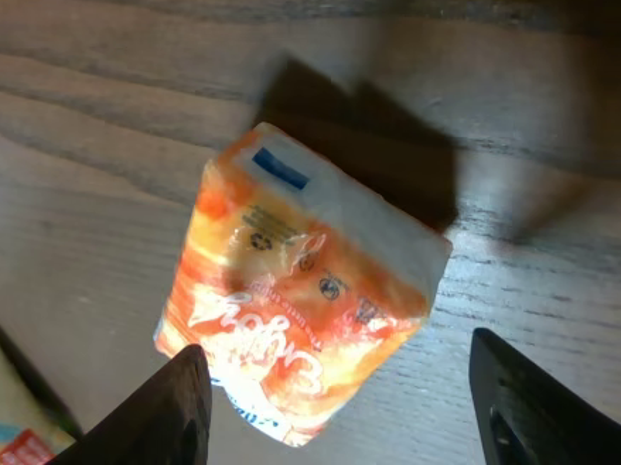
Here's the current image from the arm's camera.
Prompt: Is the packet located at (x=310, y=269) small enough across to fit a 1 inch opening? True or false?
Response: false

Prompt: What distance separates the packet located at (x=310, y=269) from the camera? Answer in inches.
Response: Seen from the camera, the packet located at (x=310, y=269) lies at a depth of 3.6 inches.

